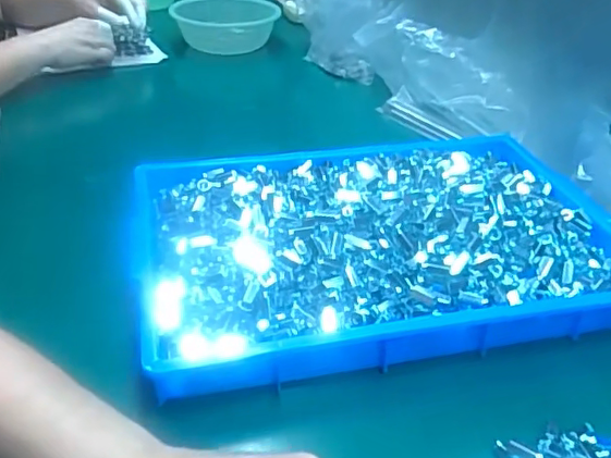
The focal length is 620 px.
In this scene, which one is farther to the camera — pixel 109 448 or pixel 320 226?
pixel 320 226

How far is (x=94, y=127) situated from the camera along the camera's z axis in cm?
103.9

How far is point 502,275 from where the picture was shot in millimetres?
486

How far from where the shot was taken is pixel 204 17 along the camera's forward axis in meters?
1.076

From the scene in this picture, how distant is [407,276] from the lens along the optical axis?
482mm

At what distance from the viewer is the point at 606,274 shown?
519 millimetres

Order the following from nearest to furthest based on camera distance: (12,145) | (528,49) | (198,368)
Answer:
(198,368) → (528,49) → (12,145)

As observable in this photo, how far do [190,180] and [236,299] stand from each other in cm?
20.4

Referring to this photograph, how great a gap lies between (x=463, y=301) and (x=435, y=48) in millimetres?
444

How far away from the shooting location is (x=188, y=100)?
1105 mm

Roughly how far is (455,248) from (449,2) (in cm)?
45.9

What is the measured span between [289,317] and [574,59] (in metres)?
0.438

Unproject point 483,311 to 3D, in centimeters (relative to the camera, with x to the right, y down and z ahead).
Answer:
(13.2, 6.1, 46.0)

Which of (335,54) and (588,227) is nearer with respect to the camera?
(588,227)

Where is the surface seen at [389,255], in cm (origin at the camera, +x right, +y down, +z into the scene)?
(6.7, 2.1, 49.3)

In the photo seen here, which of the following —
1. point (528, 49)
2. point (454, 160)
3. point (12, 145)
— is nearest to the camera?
point (454, 160)

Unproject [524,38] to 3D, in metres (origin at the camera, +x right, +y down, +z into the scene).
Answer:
(0.250, -0.218, 0.709)

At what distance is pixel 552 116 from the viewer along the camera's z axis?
68.4cm

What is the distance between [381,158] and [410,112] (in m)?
0.244

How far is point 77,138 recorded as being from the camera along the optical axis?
103.6cm

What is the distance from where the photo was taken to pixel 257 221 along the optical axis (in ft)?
1.714

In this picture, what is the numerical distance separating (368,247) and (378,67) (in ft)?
1.736

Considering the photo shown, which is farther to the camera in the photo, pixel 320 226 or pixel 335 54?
pixel 335 54
